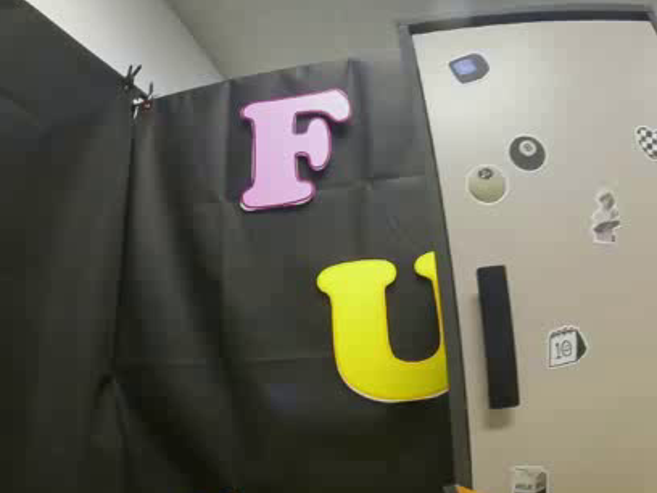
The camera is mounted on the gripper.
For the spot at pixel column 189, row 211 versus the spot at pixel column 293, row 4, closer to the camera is the spot at pixel column 189, row 211.
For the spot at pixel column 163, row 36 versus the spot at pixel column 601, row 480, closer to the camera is the spot at pixel column 601, row 480.
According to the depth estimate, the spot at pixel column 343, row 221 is 3.7 ft from the camera.
